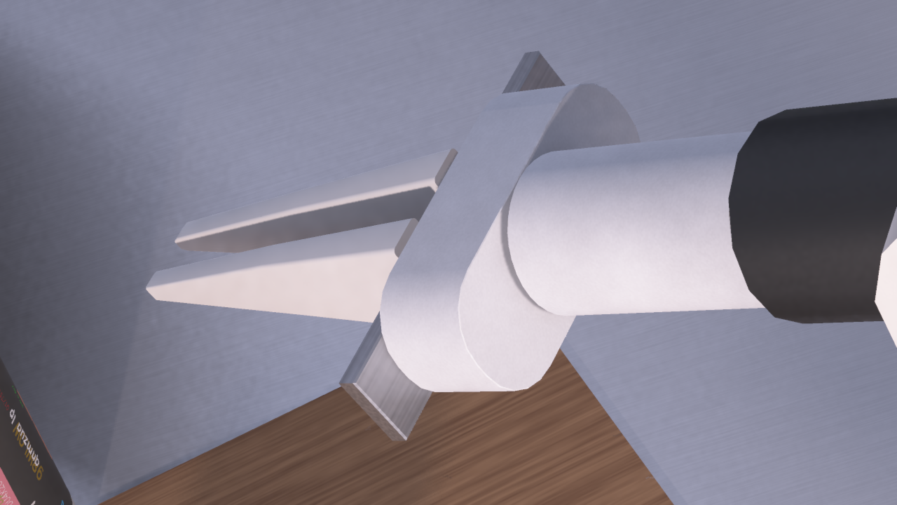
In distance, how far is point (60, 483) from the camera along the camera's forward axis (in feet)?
3.117

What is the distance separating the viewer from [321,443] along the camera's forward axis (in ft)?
3.191

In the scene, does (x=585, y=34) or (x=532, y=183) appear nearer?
(x=532, y=183)

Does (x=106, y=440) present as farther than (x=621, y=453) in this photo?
Yes

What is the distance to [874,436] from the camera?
0.909 metres

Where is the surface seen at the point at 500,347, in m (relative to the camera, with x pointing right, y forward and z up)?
(0.013, 0.626, -0.023)

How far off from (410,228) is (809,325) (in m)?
0.340

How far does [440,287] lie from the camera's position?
622mm

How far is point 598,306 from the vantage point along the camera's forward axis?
0.622 metres

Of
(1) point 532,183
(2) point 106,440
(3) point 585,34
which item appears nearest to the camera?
(1) point 532,183

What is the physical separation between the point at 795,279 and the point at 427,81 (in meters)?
0.576

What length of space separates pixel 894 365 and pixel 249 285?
0.316 m

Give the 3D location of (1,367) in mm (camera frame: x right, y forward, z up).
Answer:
(-160, 911, -41)

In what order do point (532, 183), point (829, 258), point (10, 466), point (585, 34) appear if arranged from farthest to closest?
point (585, 34) → point (10, 466) → point (532, 183) → point (829, 258)

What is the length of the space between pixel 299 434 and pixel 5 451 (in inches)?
4.85

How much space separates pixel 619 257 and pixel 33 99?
2.107 feet

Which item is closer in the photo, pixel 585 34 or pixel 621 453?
pixel 621 453

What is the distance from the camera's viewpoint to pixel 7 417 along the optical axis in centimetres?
90.8

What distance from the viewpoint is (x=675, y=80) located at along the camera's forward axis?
1087mm

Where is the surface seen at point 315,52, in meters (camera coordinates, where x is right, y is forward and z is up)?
(-0.061, 1.167, 0.092)

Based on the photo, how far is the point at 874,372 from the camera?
0.932 metres

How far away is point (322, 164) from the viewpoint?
1.104 meters

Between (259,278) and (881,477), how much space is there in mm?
291
